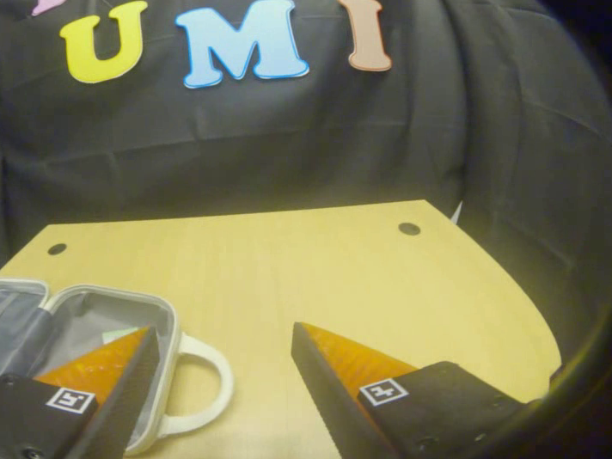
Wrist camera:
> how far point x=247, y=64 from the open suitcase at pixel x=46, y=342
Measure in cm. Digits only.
82.0
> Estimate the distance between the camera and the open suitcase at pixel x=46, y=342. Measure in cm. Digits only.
21.0
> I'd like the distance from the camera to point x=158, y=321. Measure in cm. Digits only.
32.3
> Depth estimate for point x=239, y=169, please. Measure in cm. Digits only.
73.6
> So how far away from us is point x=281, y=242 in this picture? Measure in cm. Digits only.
56.9
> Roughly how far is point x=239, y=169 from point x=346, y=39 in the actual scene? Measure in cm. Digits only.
55.3
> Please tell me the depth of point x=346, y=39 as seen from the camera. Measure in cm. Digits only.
60.7
